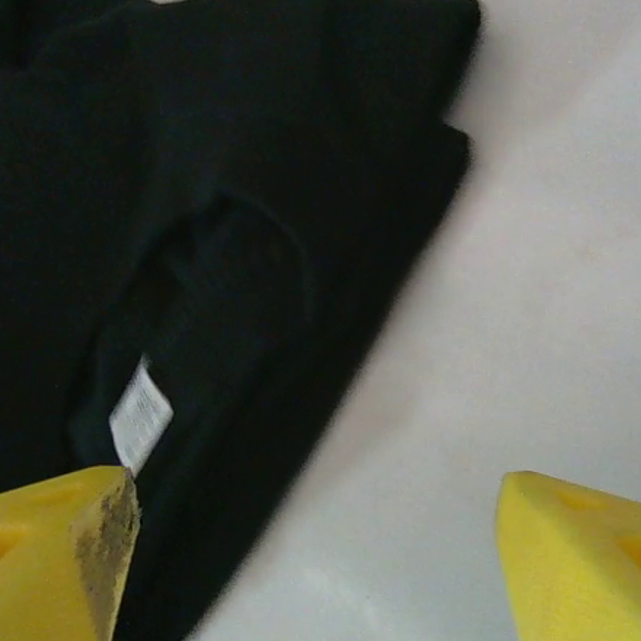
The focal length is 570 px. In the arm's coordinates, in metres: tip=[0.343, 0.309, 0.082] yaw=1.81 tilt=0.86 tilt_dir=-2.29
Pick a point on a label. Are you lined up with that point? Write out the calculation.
Label: pixel (142, 415)
Where the gripper would land if it went straight down: (457, 465)
Error right in the image ≈ -0.090 m
Error up in the image ≈ 0.012 m
Image right, in the arm's axes = (cos(yaw), sin(yaw)) = (cos(1.81), sin(1.81)) = (-0.237, 0.972)
Image up, in the arm's axes = (-sin(yaw), cos(yaw)) = (-0.972, -0.237)
Move = error right * image right + error up * image up = -0.090 * (-0.237, 0.972) + 0.012 * (-0.972, -0.237) = (0.010, -0.090) m
Goal = tip + move = (0.343, 0.309) + (0.010, -0.090) = (0.353, 0.219) m
Distance to move = sqrt(0.010^2 + (-0.090)^2) = 0.091 m
Lined up (within 0.02 m)? 0.091 >= 0.02, so no
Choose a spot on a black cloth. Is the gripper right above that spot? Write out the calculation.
Black cloth: pixel (203, 185)
Where the gripper would land if it went straight down: (457, 465)
Error right in the image ≈ -0.052 m
Error up in the image ≈ 0.073 m
Image right, in the arm's axes = (cos(yaw), sin(yaw)) = (cos(1.81), sin(1.81)) = (-0.237, 0.972)
Image up, in the arm's axes = (-sin(yaw), cos(yaw)) = (-0.972, -0.237)
Move = error right * image right + error up * image up = -0.052 * (-0.237, 0.972) + 0.073 * (-0.972, -0.237) = (-0.059, -0.068) m
Goal = tip + move = (0.343, 0.309) + (-0.059, -0.068) = (0.284, 0.241) m
Distance to move = sqrt((-0.059)^2 + (-0.068)^2) = 0.090 m
Lined up (within 0.02 m)? 0.090 >= 0.02, so no
